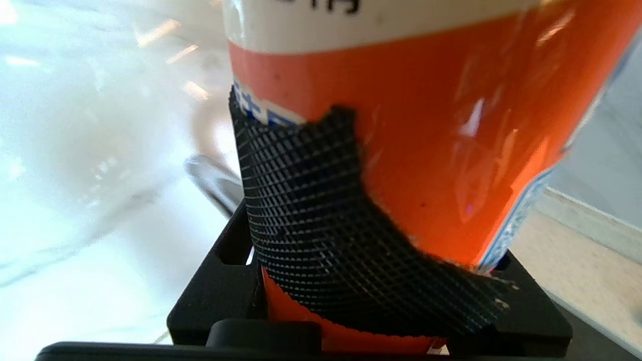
**So how far away from us is the point at [206, 90] in this picture? Tell me briefly.**
Roughly 38.0 centimeters.

**So how far away from us is the point at [109, 328] in this picture? Tell me briefly.**
Roughly 45.0 centimeters.

**So how far away from us is the point at [137, 118] in this picture? Tell me briefly.**
Roughly 35.2 centimeters.

**So how far away from us is the point at [240, 303] in this picture? Tell me briefly.**
Roughly 7.8 centimeters.

**So how far away from us is the point at [179, 118] in this picture? Tell me briefly.**
Roughly 37.5 centimeters.

**So how far away from us is the point at [199, 291] in this picture? Tell me briefly.**
Roughly 8.1 centimeters.

**Measure the straight-line distance from the point at [179, 118] to the point at [109, 328]. Answer in a sentence.**
That's roughly 31.5 centimeters.

